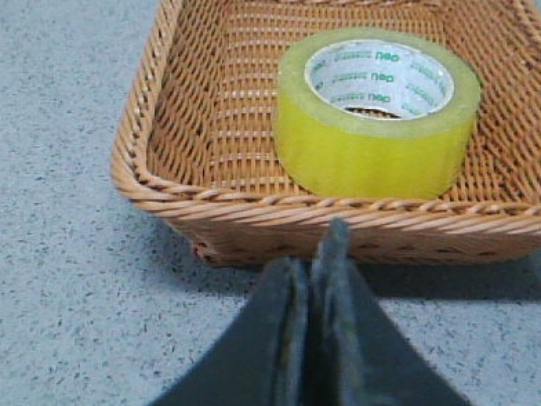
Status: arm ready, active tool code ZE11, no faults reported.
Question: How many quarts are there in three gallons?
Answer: 12 quarts

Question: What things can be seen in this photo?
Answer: A woven basket, a roll of yellow tape, a speckled surface and dark gripper fingers

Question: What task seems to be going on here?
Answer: The robot seems to be putting a roll of tape into a basket or taking it out.

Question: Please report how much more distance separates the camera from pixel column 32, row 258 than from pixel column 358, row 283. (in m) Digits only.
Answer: 0.236

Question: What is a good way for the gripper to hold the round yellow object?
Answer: Grip its ring wall firmly, one finger inside the hole

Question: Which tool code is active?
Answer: ZE11

